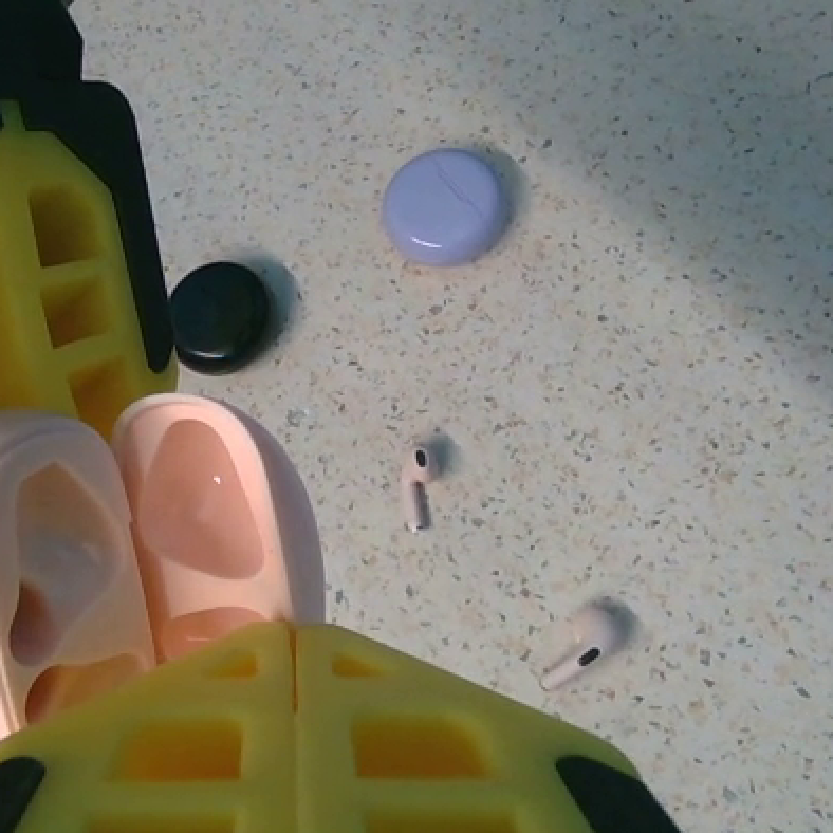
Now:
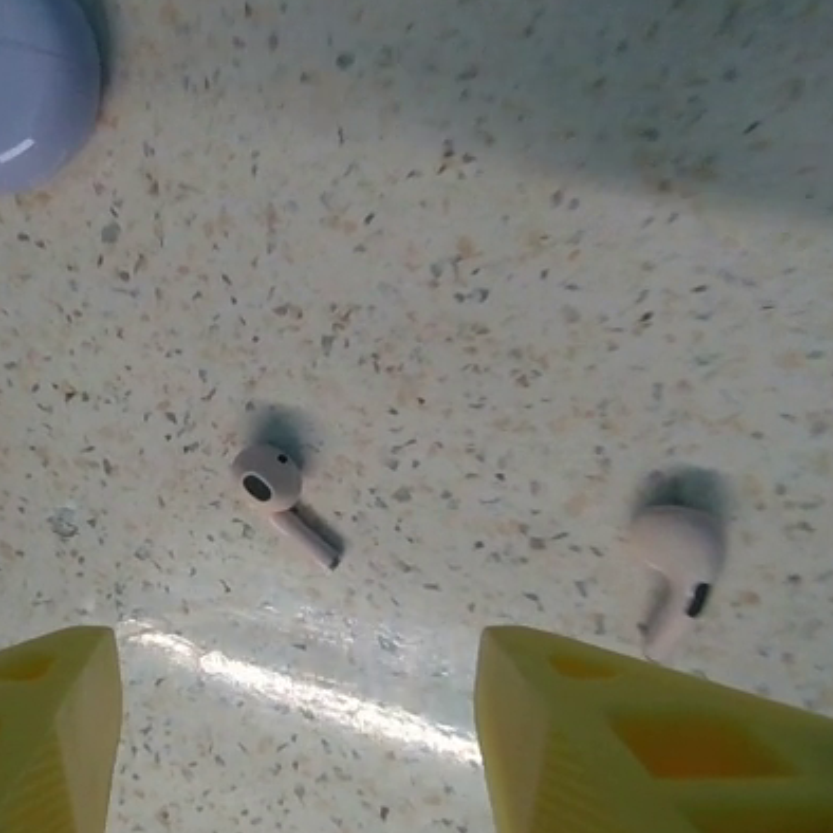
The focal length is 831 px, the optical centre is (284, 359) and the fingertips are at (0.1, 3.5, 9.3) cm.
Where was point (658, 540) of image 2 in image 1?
[588, 622]
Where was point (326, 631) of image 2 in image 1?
[384, 562]
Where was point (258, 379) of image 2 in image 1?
[451, 420]
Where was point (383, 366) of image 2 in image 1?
[516, 457]
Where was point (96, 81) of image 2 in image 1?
[486, 245]
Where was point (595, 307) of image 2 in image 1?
[635, 500]
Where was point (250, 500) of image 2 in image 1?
[407, 465]
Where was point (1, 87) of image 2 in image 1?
[449, 216]
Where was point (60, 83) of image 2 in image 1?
[475, 234]
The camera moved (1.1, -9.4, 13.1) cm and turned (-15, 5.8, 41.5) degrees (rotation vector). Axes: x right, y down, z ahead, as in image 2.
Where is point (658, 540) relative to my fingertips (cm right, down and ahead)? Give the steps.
In image 1: (588, 622)
Lens distortion: small
Corrected for the turn = (588, 622) rotated by (15, -5.8, -41.5) degrees = (517, 186)
Shift in y = 186 - 540 = -354 px
Pixels from centre = 186 - 359 = -173 px
Depth = (focal length * move down - pixels from centre * move ahead) / shift = (831 * (-9.4) - (-173) * 13.1) / (-354) = (-7811.4 - (-2266.3)) / (-354) = -5545.1 / (-354) = 15.7 cm
Right of the camera = (x - centre x) * depth / focal length = (658 - 284) * 15.7 / 831 = 7.1 cm
Down from the camera = (y - centre y) * depth / focal length = (540 - 359) * 15.7 / 831 = 3.4 cm
From the fingertips = (right, down, depth) - fingertips = (7.1, 3.4, 15.7) - (0.1, 3.5, 9.3) = (7.0, -0.1, 6.4) cm
Between the fingers? no
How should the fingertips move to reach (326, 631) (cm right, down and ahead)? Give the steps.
In image 1: (384, 562)
Lens distortion: small
Corrected for the turn = (384, 562) rotated by (15, -5.8, -41.5) degrees = (336, 273)
Shift in y = 273 - 631 = -358 px
Pixels from centre = 273 - 359 = -86 px
Depth = (focal length * move down - pixels from centre * move ahead) / shift = (831 * (-9.4) - (-86) * 13.1) / (-358) = (-7811.4 - (-1126.6)) / (-358) = -6684.8 / (-358) = 18.7 cm
Right of the camera = (x - centre x) * depth / focal length = (326 - 284) * 18.7 / 831 = 0.9 cm
Down from the camera = (y - centre y) * depth / focal length = (631 - 359) * 18.7 / 831 = 6.1 cm
From the fingertips = (right, down, depth) - fingertips = (0.9, 6.1, 18.7) - (0.1, 3.5, 9.3) = (0.8, 2.6, 9.4) cm
Between the fingers? no
